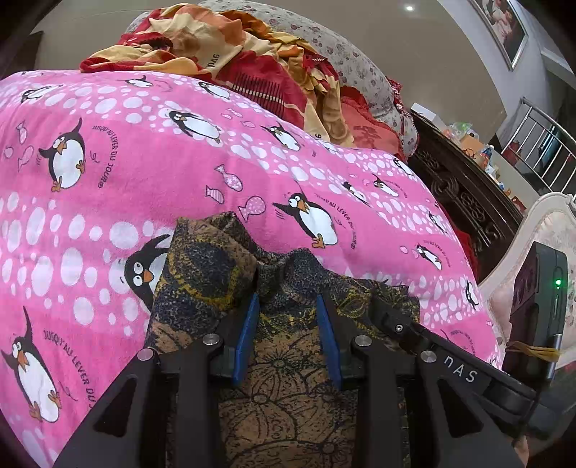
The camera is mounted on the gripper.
1. Is point (x=126, y=234) or is point (x=256, y=63) the farther one from the camera? Answer in JSON.
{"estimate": "point (x=256, y=63)"}
2. Let me check the distance from point (x=381, y=277) to point (x=273, y=363). I need it in centimetres. Answer in JSON.
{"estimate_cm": 13.2}
3. Depth reading at point (x=461, y=185) (centimetres)? Answer in JSON.
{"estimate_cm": 78.4}
4. Find the distance between point (x=453, y=134) and the camera. I need it in centimetres. Answer in JSON.
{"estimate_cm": 96.7}
